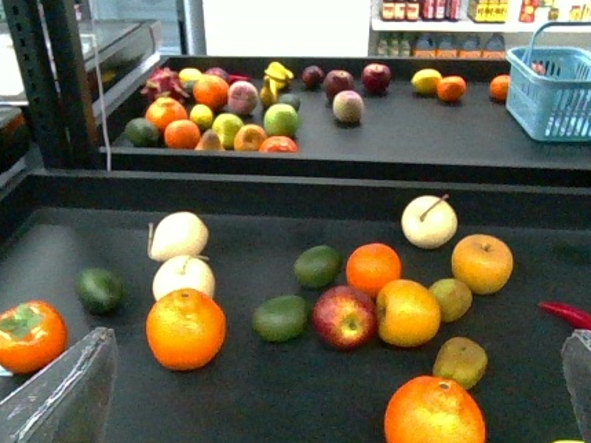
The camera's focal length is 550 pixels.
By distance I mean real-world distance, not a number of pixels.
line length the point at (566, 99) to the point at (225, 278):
0.89 m
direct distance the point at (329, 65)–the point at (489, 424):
1.30 m
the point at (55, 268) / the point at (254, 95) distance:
0.73 m
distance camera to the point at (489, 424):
0.59 m
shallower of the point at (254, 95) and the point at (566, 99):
the point at (566, 99)
